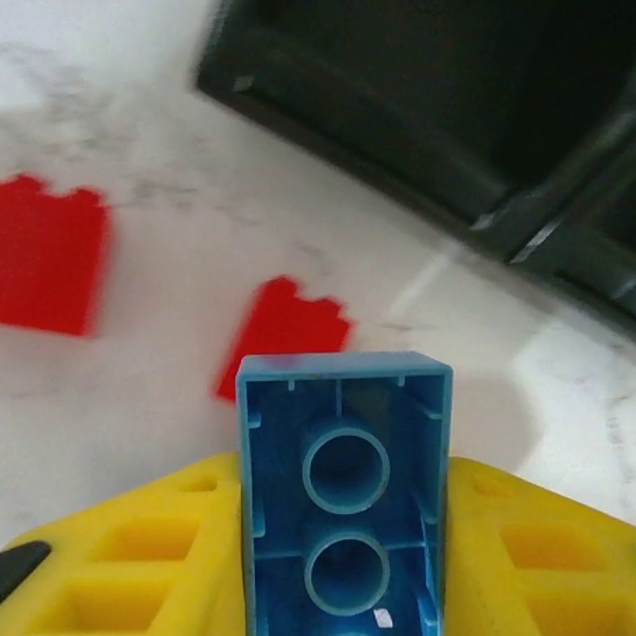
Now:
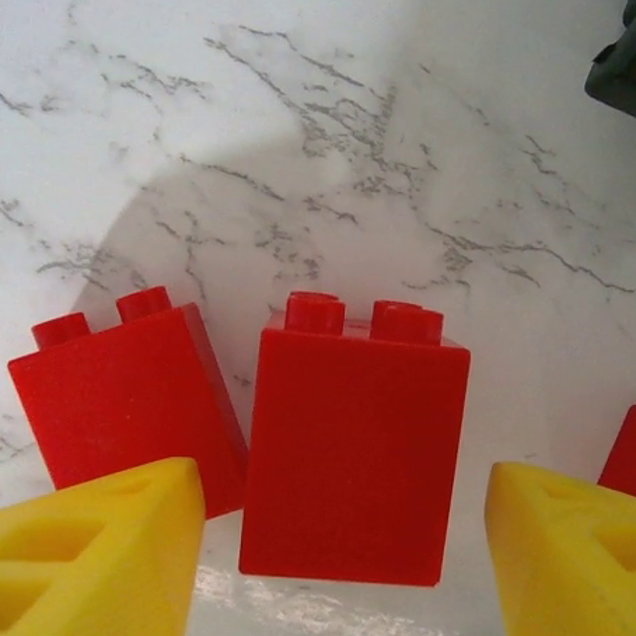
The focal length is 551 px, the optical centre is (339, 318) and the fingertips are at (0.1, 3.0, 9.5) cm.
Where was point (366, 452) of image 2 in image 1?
[46, 255]
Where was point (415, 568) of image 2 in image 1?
[70, 323]
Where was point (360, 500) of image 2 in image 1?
[39, 283]
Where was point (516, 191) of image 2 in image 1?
[182, 158]
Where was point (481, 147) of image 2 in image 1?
[161, 131]
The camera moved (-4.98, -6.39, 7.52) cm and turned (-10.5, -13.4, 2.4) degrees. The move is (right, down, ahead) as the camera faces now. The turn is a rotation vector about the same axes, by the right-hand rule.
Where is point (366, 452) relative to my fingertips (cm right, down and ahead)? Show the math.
Same point in image 1: (46, 255)
Lens distortion: small
With the camera's turn undone = (46, 255) rotated by (10.5, 13.4, -2.4) degrees = (184, 169)
Disparity in y = 169 - 452 = -283 px
Pixels from centre = 169 - 318 = -149 px
Depth = (focal length * move down - pixels from centre * move ahead) / disparity = (551 * (-6.39) - (-149) * 7.52) / (-283) = (-3520.89 - (-1120.48)) / (-283) = -2400.41 / (-283) = 8.5 cm
Right of the camera = (x - centre x) * depth / focal length = (366 - 339) * 8.5 / 551 = 0.4 cm
Down from the camera = (y - centre y) * depth / focal length = (452 - 318) * 8.5 / 551 = 2.1 cm
Offset = (right, down, depth) - fingertips = (0.4, 2.1, 8.5) - (0.1, 3.0, 9.5) = (0.3, -0.9, -1.0) cm
Between the fingers? maybe
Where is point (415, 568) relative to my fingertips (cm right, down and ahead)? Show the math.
Same point in image 1: (70, 323)
Lens distortion: small
With the camera's turn undone = (70, 323) rotated by (10.5, 13.4, -2.4) degrees = (212, 232)
Disparity in y = 232 - 568 = -336 px
Pixels from centre = 232 - 318 = -86 px
Depth = (focal length * move down - pixels from centre * move ahead) / disparity = (551 * (-6.39) - (-86) * 7.52) / (-336) = (-3520.89 - (-646.72)) / (-336) = -2874.17 / (-336) = 8.6 cm
Right of the camera = (x - centre x) * depth / focal length = (415 - 339) * 8.6 / 551 = 1.2 cm
Down from the camera = (y - centre y) * depth / focal length = (568 - 318) * 8.6 / 551 = 3.9 cm
Offset = (right, down, depth) - fingertips = (1.2, 3.9, 8.6) - (0.1, 3.0, 9.5) = (1.1, 0.9, -0.9) cm
Between the fingers? yes
